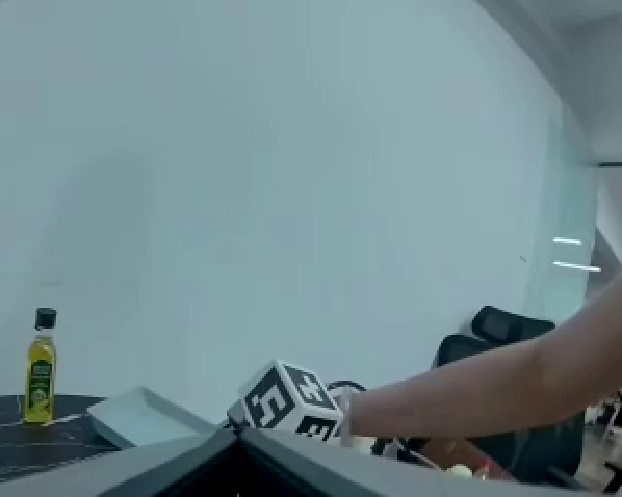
- nearer of the spot at (485, 200) and the spot at (173, 419): the spot at (173, 419)
- the spot at (169, 429) distance to camera: 507 mm
- the spot at (171, 217) camera distance: 757 mm
- more remote of the spot at (479, 298) and the spot at (34, 294): the spot at (479, 298)
- real distance the spot at (479, 298) to the spot at (485, 200): 442 mm
- estimated depth of the spot at (286, 59): 879 mm
